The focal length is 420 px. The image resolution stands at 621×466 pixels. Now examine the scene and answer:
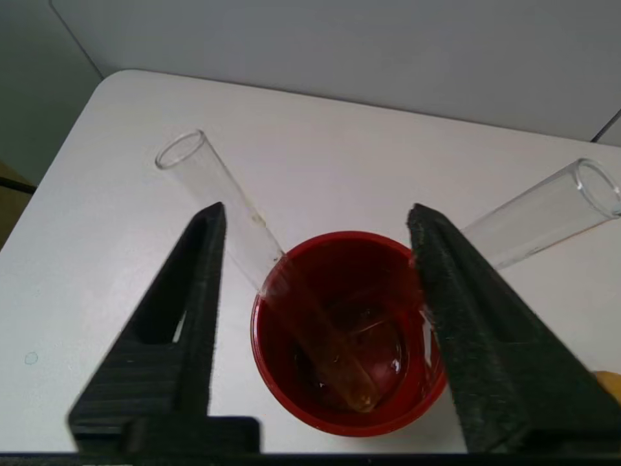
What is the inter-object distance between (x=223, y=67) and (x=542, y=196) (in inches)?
11.03

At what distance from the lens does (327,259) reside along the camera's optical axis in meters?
0.200

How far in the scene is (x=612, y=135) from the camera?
11.54 inches

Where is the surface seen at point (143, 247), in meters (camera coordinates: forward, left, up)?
(0.293, 0.120, -0.010)

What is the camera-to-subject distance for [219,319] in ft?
0.881

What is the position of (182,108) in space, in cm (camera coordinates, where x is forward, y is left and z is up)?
(34.3, 10.8, 10.5)

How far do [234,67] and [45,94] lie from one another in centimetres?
27.8

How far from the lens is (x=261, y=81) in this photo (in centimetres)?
33.9

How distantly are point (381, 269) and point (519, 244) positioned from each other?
80 mm

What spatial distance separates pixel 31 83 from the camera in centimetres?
44.8

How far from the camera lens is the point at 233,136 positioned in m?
0.328

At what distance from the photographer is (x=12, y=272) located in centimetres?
29.2

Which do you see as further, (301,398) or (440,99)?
(440,99)

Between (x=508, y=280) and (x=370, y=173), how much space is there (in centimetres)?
11.4

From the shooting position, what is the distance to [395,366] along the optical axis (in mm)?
245

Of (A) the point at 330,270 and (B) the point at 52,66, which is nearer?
(A) the point at 330,270

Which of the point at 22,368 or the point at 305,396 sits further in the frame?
the point at 22,368

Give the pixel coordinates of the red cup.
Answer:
(347, 336)
